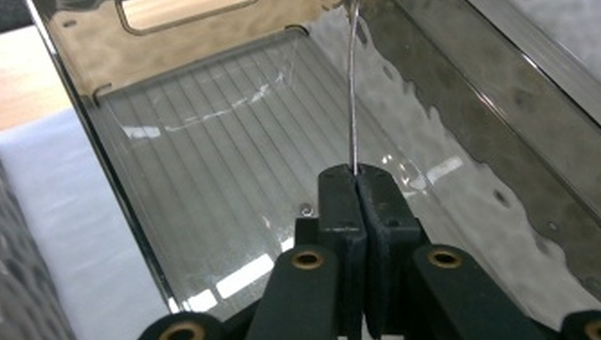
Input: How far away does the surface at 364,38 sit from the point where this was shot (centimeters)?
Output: Around 23.0 centimetres
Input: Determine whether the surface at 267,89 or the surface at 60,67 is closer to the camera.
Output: The surface at 60,67
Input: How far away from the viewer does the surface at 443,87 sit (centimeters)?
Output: Around 18.9 centimetres
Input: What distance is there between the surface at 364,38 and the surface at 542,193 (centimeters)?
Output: Around 12.9 centimetres
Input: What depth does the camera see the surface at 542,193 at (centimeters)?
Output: Around 16.3 centimetres
